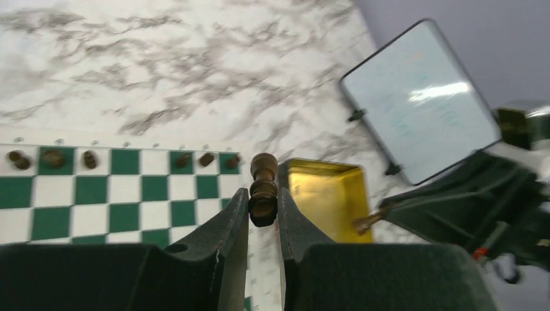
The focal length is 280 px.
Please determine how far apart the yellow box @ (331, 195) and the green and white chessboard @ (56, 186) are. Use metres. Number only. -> 0.421
